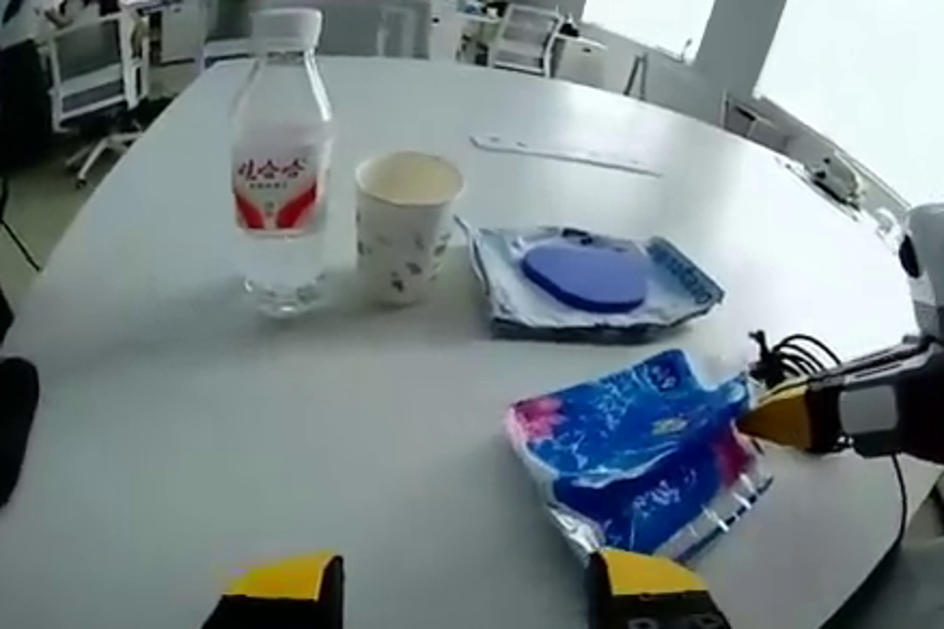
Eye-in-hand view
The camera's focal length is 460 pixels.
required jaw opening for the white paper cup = 53 millimetres
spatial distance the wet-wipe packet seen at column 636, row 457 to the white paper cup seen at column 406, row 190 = 213 millimetres
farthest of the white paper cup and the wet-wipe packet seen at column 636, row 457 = the white paper cup
